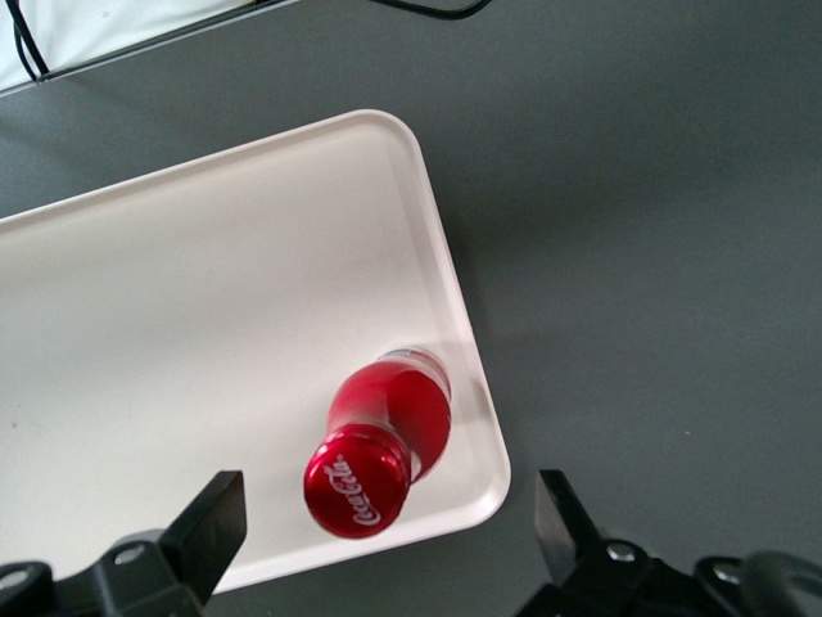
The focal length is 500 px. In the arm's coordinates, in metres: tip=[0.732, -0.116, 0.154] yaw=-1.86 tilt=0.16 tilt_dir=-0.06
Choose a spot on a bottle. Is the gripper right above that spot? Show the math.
Bottle: pixel (355, 495)
Going straight down, the gripper lands at: (385, 479)
Error right in the image ≈ -0.005 m
Error up in the image ≈ 0.004 m
Image right, in the arm's axes = (cos(yaw), sin(yaw)) = (cos(-1.86), sin(-1.86)) = (-0.285, -0.958)
Image up, in the arm's axes = (-sin(yaw), cos(yaw)) = (0.958, -0.285)
Move = error right · image right + error up · image up = -0.005 · (-0.285, -0.958) + 0.004 · (0.958, -0.285) = (0.005, 0.004) m
Target = tip + move = (0.732, -0.116) + (0.005, 0.004) = (0.737, -0.112) m
Distance to move = √(0.005² + 0.004²) = 0.006 m
Lined up (within 0.02 m)? 0.006 < 0.02, so yes
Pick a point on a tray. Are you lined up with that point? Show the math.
Tray: pixel (193, 305)
Going straight down, the gripper lands at: (385, 479)
Error right in the image ≈ -0.139 m
Error up in the image ≈ 0.064 m
Image right, in the arm's axes = (cos(yaw), sin(yaw)) = (cos(-1.86), sin(-1.86)) = (-0.285, -0.958)
Image up, in the arm's axes = (-sin(yaw), cos(yaw)) = (0.958, -0.285)
Move = error right · image right + error up · image up = -0.139 · (-0.285, -0.958) + 0.064 · (0.958, -0.285) = (0.101, 0.115) m
Target = tip + move = (0.732, -0.116) + (0.101, 0.115) = (0.833, -0.001) m
Distance to move = √(0.101² + 0.115²) = 0.153 m
Lined up (within 0.02 m)? 0.153 ≥ 0.02, so no
